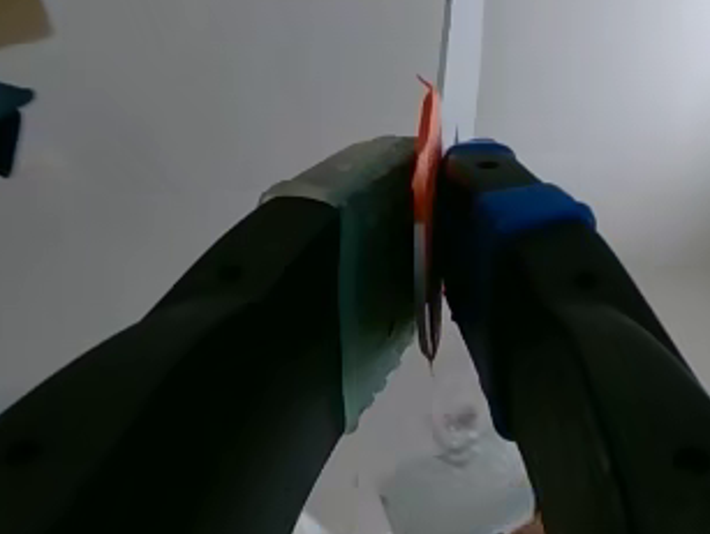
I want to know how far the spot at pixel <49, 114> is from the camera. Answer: 136.2 cm
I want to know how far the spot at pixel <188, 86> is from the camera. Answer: 137.8 cm
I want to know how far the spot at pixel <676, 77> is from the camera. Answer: 166.5 cm
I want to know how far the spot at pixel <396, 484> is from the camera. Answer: 260.7 cm
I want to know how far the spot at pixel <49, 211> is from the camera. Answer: 155.4 cm
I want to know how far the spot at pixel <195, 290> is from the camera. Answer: 9.0 cm
